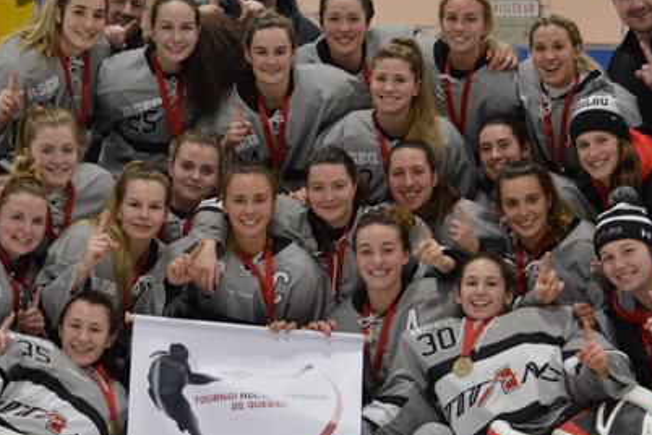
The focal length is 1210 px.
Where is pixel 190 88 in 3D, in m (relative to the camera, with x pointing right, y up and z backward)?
(-0.52, 0.49, -4.64)

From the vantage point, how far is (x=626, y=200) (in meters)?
3.70

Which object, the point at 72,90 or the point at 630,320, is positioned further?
the point at 72,90

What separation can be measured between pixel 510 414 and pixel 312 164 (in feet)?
3.75

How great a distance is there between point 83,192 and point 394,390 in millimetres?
1384

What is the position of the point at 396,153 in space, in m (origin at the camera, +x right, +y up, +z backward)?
(0.24, 0.22, -4.14)

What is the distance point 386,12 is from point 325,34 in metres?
7.94

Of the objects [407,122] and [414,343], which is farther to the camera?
[407,122]

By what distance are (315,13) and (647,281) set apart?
9.53 meters

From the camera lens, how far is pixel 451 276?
3.82 m

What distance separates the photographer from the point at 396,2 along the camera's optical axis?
12.7 m

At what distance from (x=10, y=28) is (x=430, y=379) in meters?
9.96

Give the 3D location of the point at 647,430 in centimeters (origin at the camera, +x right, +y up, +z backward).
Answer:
(86, -57, -322)

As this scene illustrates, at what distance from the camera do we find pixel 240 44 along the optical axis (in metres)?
4.76

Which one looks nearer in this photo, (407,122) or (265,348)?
(265,348)

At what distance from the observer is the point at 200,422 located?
137 inches

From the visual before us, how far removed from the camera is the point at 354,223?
4.16 meters

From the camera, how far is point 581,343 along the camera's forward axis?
3578 mm

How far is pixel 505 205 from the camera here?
3941 millimetres

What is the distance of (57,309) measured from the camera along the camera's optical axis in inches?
154

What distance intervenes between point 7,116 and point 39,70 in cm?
26
